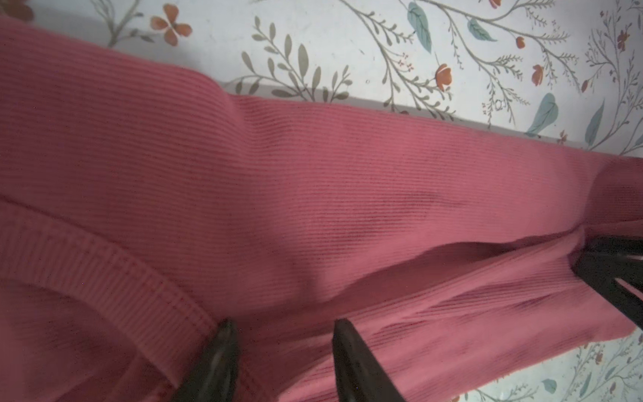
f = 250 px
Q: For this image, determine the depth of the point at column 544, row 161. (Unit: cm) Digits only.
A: 17.4
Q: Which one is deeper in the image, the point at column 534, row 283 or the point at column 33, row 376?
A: point at column 534, row 283
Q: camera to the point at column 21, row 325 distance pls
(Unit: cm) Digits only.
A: 6.5
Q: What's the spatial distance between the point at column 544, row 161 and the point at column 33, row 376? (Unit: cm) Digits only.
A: 25.9
